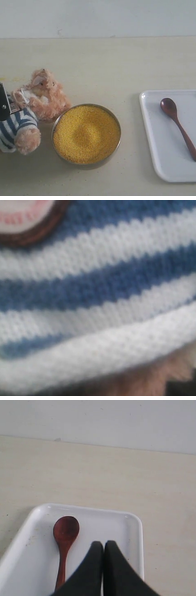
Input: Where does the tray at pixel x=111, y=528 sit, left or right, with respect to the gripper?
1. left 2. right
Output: 2
